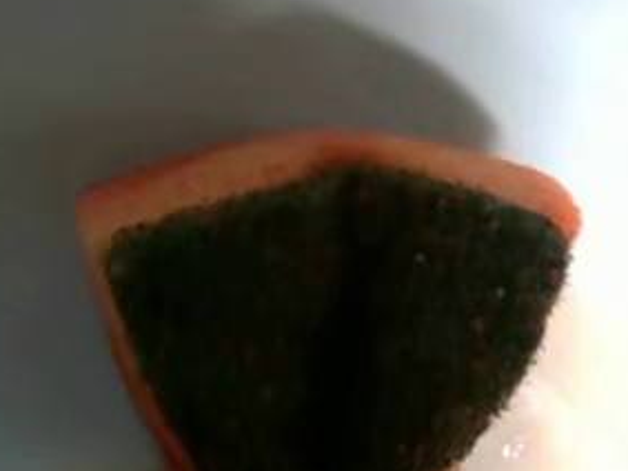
1. how far away is the point at [502, 465] from the point at [373, 238]
I need it in centimetres. Round it.
approximately 5cm
2. How much distance separates the camera from the point at [216, 87], in centimetres? Round it.
approximately 9cm
3. The point at [398, 87] is less than 20cm from camera, true?
yes
